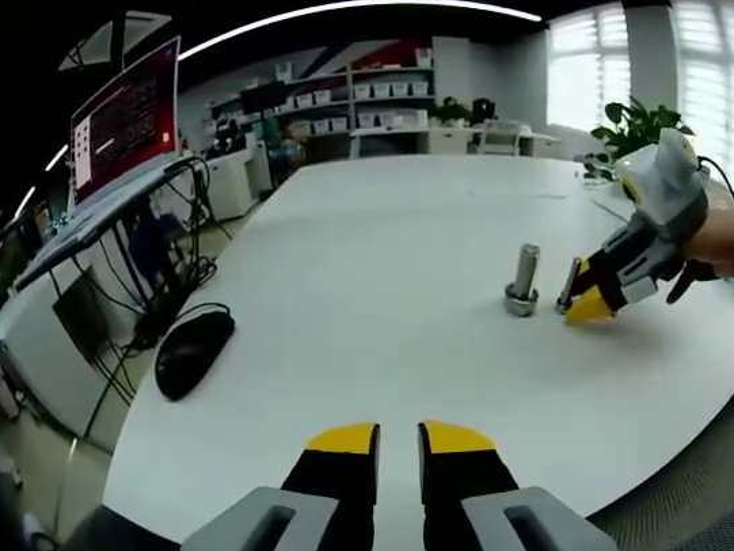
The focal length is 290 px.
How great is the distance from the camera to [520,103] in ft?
12.399

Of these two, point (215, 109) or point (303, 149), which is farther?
point (215, 109)

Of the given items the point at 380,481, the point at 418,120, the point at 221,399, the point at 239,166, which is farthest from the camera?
the point at 239,166

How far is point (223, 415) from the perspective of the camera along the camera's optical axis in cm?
19.3

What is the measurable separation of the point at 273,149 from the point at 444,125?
7.701 feet

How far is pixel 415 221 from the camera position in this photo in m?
0.465

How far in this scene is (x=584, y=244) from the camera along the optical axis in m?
0.353

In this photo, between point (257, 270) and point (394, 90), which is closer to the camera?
point (257, 270)

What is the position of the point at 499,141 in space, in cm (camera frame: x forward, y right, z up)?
(257.6, 136.5, 144.9)

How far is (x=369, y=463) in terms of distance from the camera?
7.5 cm

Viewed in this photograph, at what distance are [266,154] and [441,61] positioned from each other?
3503 mm

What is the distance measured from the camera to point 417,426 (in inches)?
6.72

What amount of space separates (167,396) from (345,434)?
0.722ft

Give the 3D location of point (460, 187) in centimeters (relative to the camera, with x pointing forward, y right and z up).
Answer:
(62.0, 21.2, 20.6)

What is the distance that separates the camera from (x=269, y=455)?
16.3 centimetres

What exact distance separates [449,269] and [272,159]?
3963 millimetres

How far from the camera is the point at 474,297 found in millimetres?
281

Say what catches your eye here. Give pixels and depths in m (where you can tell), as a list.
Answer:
- black computer mouse (194, 349): 0.231 m
- large stud (524, 276): 0.235 m
- monitor (124, 118)
